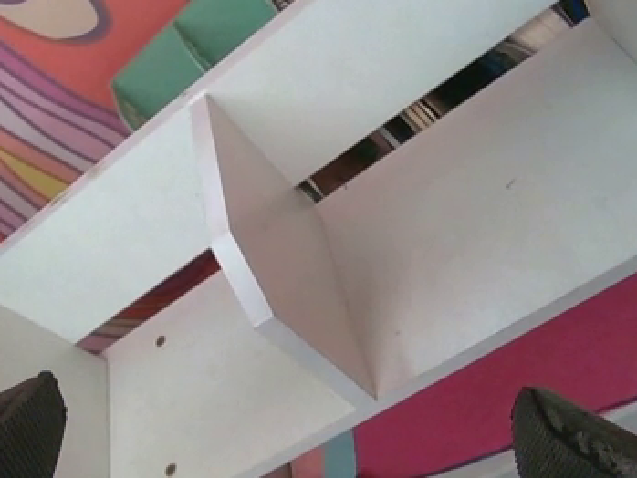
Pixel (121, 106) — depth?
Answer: ~66.1 cm
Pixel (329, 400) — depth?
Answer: ~36.0 cm
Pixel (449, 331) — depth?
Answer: ~34.1 cm
